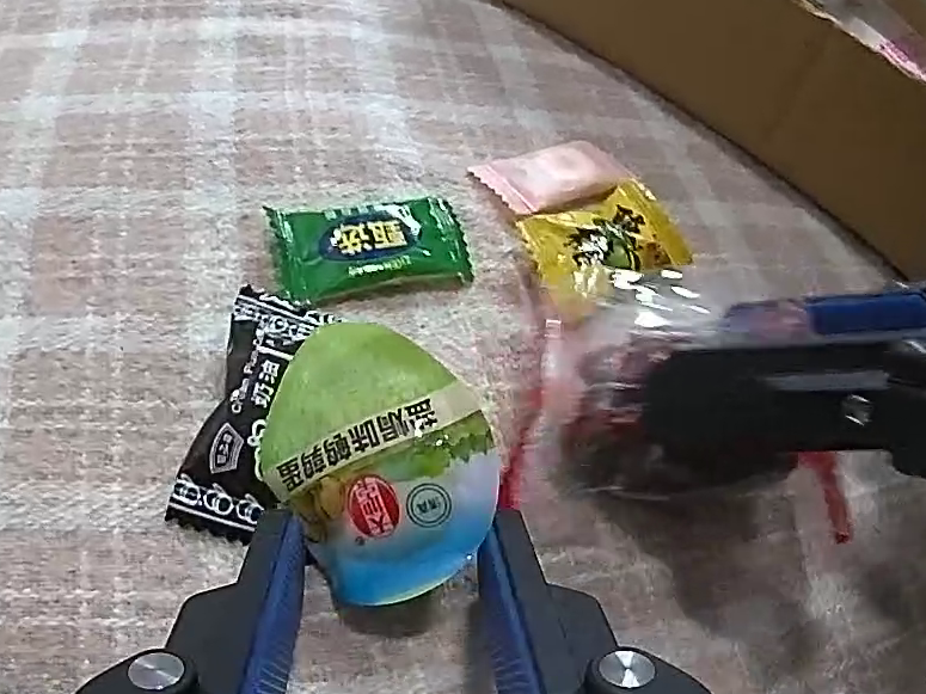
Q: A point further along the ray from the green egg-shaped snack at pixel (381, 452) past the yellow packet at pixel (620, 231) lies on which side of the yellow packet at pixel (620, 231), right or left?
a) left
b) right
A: b
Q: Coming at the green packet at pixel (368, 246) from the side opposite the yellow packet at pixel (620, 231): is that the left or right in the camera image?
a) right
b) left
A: b
